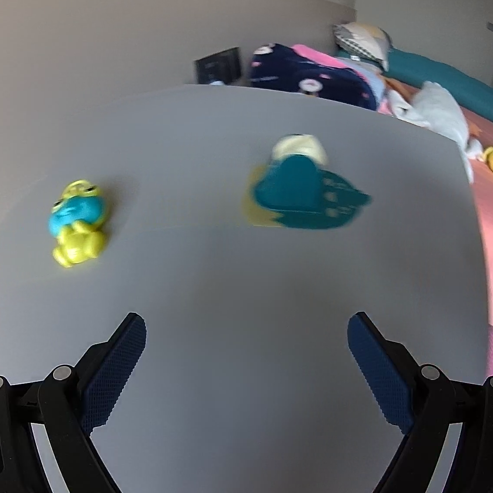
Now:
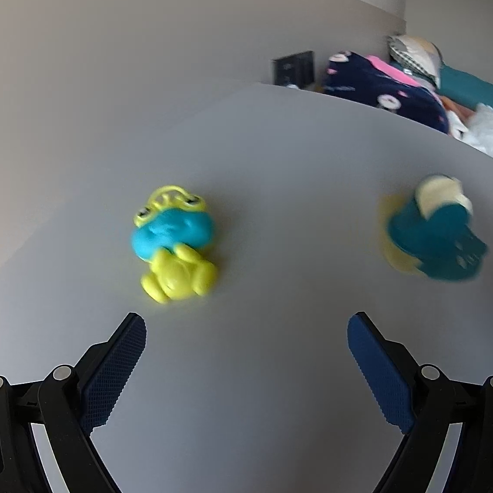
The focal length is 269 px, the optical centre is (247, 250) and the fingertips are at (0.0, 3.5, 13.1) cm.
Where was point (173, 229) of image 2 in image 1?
[73, 210]
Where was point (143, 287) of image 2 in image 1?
[54, 258]
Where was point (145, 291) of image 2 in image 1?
[55, 260]
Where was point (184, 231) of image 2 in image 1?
[81, 211]
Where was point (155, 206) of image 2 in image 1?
[65, 197]
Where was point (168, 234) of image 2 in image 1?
[69, 214]
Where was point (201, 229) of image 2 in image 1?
[94, 208]
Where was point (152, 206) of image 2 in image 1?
[63, 197]
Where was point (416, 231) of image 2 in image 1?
[269, 185]
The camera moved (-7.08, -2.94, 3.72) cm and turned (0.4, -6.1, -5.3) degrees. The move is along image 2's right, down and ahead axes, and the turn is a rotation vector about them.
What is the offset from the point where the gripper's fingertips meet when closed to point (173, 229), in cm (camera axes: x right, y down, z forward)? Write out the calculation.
Match in image 1: (73, 210)
Lens distortion: too large to triangulate
Depth by eye ≈ 15.4 cm
Right of the camera ≈ -4.4 cm
Down from the camera ≈ -1.2 cm
Offset = (right, down, depth) − fingertips = (-4.4, -1.2, 15.4) − (0.0, 3.5, 13.1) = (-4.4, -4.7, 2.3) cm
Between the fingers? no
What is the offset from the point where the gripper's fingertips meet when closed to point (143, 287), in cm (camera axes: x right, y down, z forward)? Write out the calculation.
Match in image 1: (54, 258)
Lens distortion: too large to triangulate
Depth by eye ≈ 15.1 cm
Right of the camera ≈ -6.2 cm
Down from the camera ≈ 2.2 cm
Offset = (right, down, depth) − fingertips = (-6.2, 2.2, 15.1) − (0.0, 3.5, 13.1) = (-6.2, -1.3, 2.0) cm
Between the fingers? no
